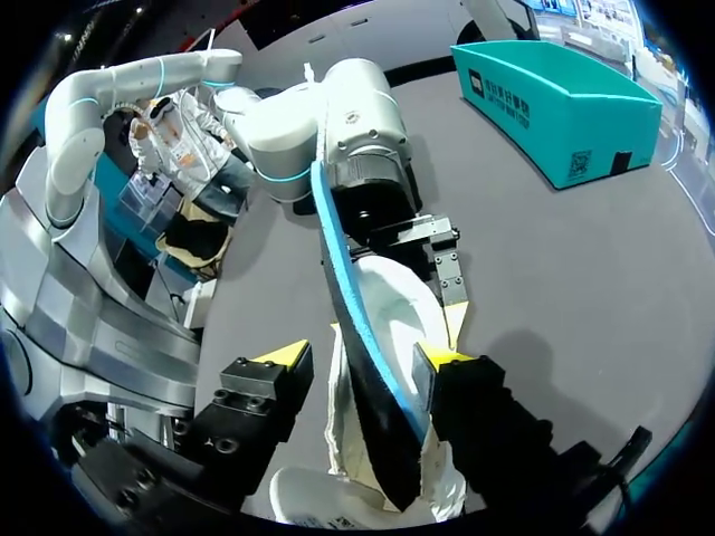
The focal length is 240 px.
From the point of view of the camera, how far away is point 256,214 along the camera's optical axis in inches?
19.52

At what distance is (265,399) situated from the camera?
66 mm

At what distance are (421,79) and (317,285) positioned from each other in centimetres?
74.3

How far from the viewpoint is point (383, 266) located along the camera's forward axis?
0.480 ft

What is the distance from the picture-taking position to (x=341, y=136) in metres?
0.220

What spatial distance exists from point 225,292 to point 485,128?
22.77 inches

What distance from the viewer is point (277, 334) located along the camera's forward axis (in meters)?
0.293

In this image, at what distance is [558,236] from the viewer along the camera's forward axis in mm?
205

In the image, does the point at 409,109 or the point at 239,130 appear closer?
the point at 239,130

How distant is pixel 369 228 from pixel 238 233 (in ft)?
1.352

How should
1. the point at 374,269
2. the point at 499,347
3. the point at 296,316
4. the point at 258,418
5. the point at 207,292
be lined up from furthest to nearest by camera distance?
the point at 207,292
the point at 296,316
the point at 499,347
the point at 374,269
the point at 258,418

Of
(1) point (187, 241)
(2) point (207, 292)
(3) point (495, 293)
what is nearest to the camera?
(3) point (495, 293)

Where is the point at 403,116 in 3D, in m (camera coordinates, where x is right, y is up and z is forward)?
(0.098, 0.333, 0.485)

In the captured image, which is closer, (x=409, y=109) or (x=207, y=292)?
(x=409, y=109)

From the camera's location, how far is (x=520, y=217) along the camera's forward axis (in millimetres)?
240

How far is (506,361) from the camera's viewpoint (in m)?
0.173

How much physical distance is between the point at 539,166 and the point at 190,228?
6.756 ft

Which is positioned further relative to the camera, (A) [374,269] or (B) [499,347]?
(B) [499,347]

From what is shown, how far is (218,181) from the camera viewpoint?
4.033 ft

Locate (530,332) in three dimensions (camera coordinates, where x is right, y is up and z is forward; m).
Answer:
(0.158, -0.071, 0.175)

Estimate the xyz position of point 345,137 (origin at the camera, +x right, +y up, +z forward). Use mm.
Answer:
(-17, 120, 217)

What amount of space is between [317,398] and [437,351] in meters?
0.188

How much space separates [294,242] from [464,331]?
289 millimetres
